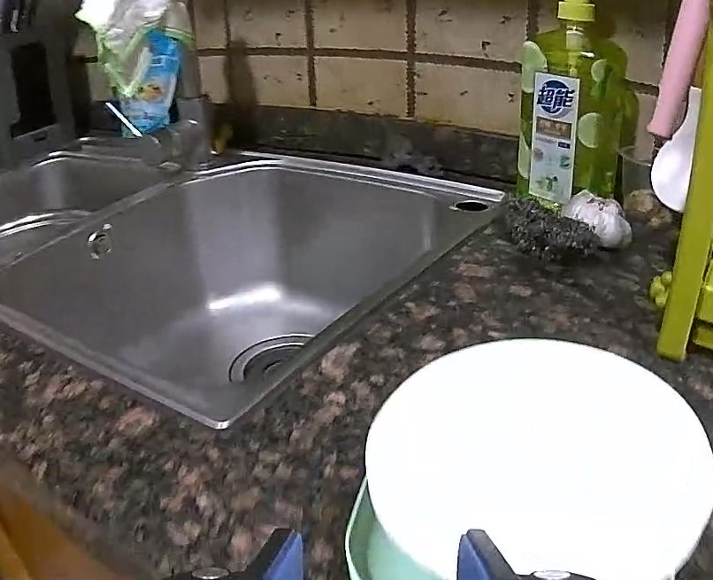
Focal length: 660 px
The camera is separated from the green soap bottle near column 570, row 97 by 57.2 cm.
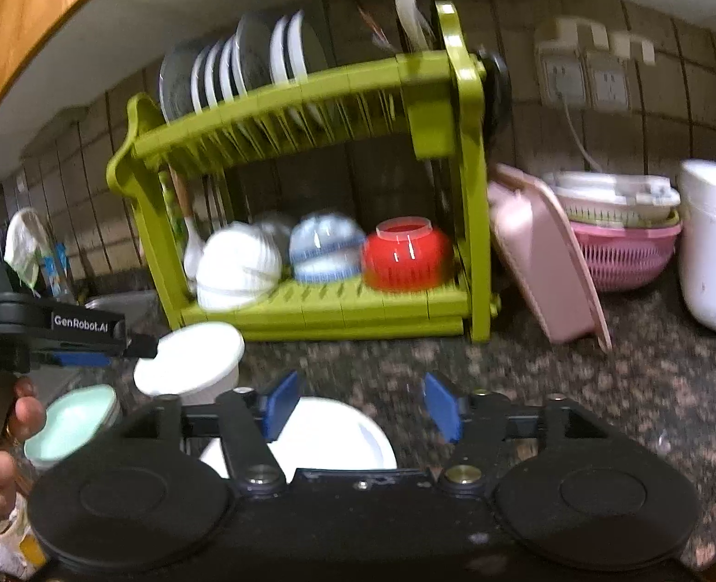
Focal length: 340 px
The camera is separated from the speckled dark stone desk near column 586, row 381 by 26.8 cm.
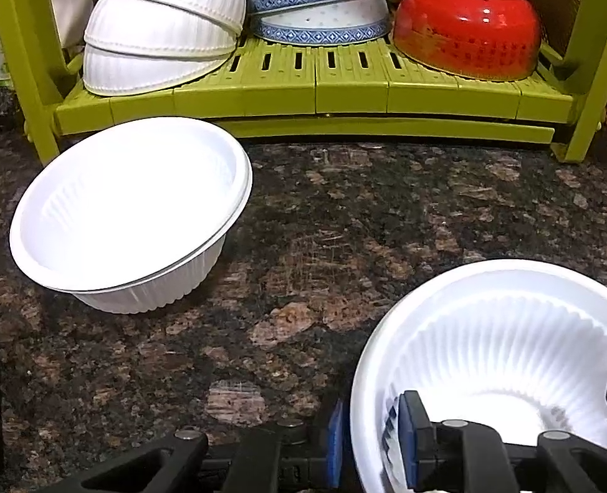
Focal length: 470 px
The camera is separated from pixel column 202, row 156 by 24.5 cm.
